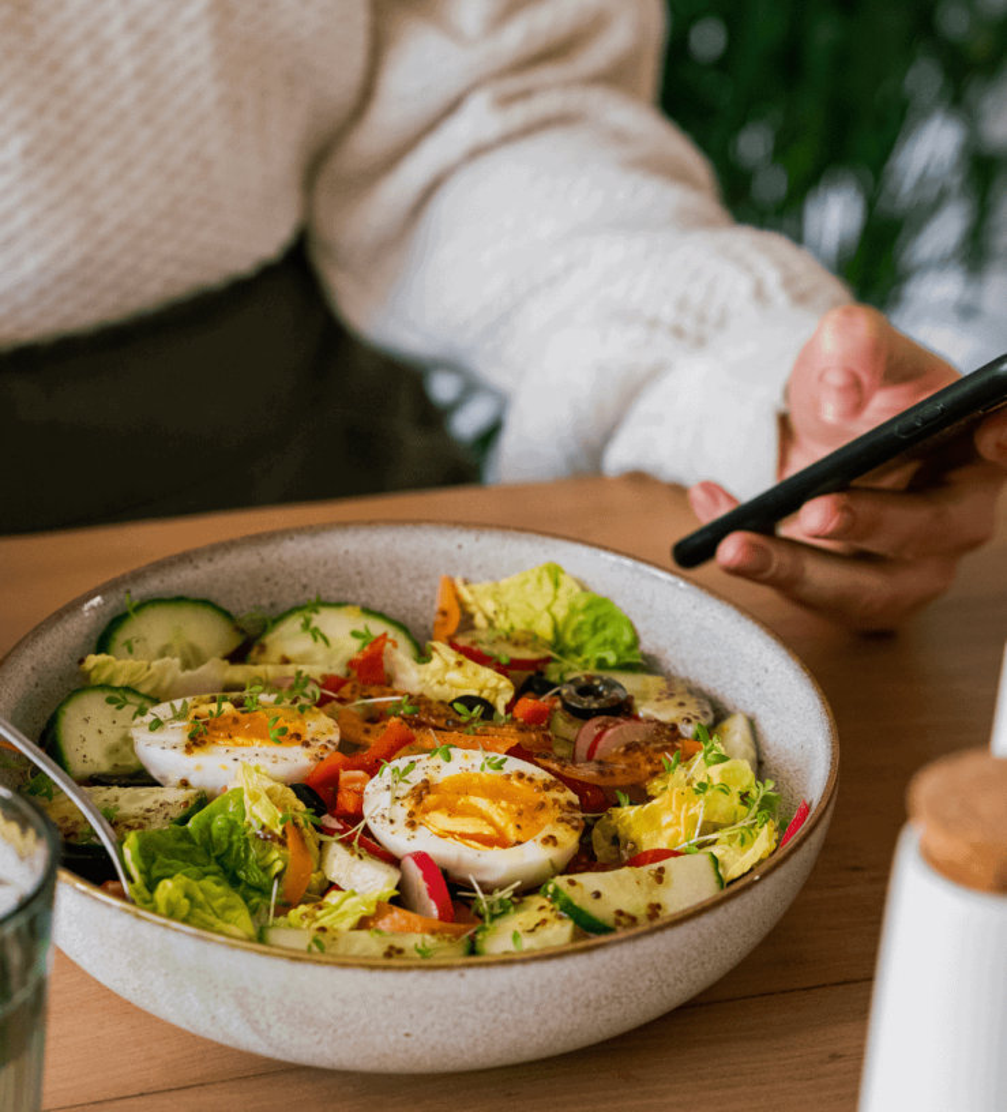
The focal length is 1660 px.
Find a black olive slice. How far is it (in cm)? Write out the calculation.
Pixel: (593, 697)
Endpoints: (559, 695), (628, 698)
Apparent size = √((628 − 559)² + (698 − 695)²) = 69 px
Real size ≈ 2.0 cm
Depth = focal length × real size ÷ apparent size = 1660 × 2.0 ÷ 69 = 48.1 cm
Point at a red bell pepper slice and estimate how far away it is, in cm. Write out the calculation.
Pixel: (360, 761)
Endpoints: (308, 786), (412, 731)
Apparent size = √((412 − 308)² + (786 − 731)²) = 118 px
Real size ≈ 3.1 cm
Depth = focal length × real size ÷ apparent size = 1660 × 3.1 ÷ 118 = 43.6 cm
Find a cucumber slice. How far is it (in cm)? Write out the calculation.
Pixel: (365, 943)
Endpoints: (259, 938), (469, 949)
Apparent size = √((469 − 259)² + (949 − 938)²) = 210 px
Real size ≈ 4.6 cm
Depth = focal length × real size ÷ apparent size = 1660 × 4.6 ÷ 210 = 36.4 cm
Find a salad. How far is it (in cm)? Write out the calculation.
Pixel: (408, 770)
Endpoints: (42, 743), (806, 808)
Apparent size = √((806 − 42)² + (808 − 743)²) = 767 px
Real size ≈ 20.0 cm
Depth = focal length × real size ÷ apparent size = 1660 × 20.0 ÷ 767 = 43.3 cm
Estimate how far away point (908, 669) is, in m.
0.533
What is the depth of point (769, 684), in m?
0.451
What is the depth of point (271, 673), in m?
0.482
